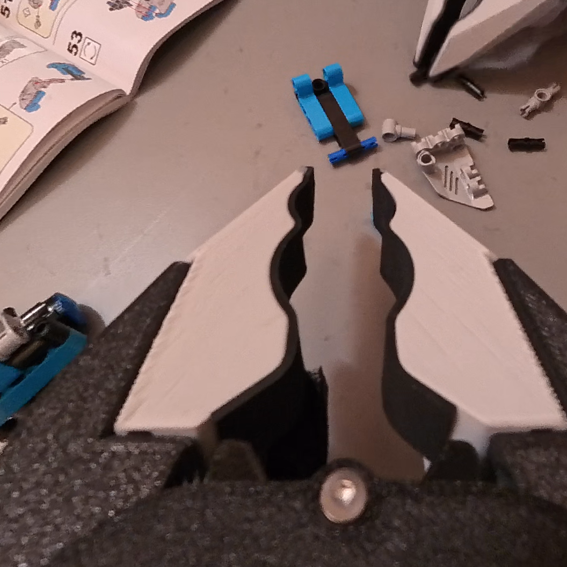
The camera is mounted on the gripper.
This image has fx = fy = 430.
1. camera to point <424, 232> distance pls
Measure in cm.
Around 9.8 cm
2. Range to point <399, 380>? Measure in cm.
Around 7.4 cm
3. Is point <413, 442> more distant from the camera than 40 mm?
Yep
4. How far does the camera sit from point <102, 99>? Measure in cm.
Around 21.1 cm
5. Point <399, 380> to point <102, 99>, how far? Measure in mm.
Around 203 mm
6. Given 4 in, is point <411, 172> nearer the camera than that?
Nope
